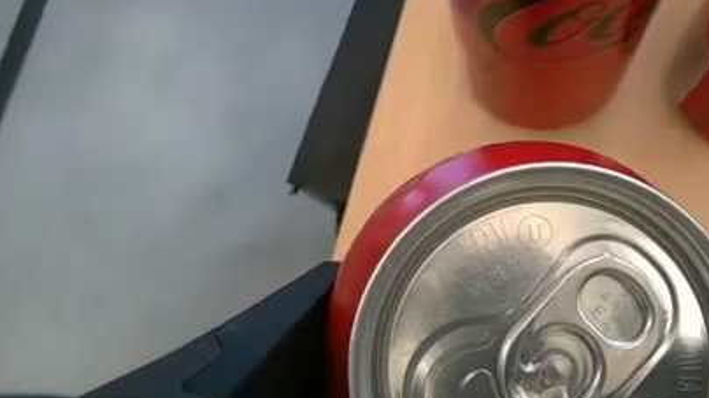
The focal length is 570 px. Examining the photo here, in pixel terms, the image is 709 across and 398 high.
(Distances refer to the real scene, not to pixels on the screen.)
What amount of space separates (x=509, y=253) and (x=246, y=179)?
1273 mm

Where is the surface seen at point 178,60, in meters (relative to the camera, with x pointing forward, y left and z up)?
(1.429, 0.413, 0.332)

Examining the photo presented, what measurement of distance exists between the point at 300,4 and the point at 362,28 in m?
0.653

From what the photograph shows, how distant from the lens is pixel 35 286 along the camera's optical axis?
4.533ft

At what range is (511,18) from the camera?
0.143m

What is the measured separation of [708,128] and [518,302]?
0.159 meters

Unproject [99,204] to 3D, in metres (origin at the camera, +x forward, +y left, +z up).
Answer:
(1.390, 0.572, -0.011)

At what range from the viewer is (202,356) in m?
0.073

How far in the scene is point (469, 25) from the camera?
0.533 feet

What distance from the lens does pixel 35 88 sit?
59.14 inches

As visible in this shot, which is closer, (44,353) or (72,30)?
(44,353)

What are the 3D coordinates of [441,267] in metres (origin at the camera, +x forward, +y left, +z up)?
(0.077, -0.012, -0.009)

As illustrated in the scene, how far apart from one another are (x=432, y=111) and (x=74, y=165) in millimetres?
1377

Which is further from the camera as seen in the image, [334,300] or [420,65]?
[420,65]

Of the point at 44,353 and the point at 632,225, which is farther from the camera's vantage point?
the point at 44,353

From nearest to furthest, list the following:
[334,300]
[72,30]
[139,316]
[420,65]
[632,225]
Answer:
[632,225] → [334,300] → [420,65] → [139,316] → [72,30]

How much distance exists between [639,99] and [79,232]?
1.387 meters

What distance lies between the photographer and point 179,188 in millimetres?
1353

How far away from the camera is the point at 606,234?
2.88 inches

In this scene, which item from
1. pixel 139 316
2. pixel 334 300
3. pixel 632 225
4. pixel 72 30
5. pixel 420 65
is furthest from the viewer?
pixel 72 30

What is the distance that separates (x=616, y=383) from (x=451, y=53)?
0.592 feet

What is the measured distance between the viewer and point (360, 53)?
784 mm

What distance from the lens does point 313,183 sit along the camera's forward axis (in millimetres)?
756
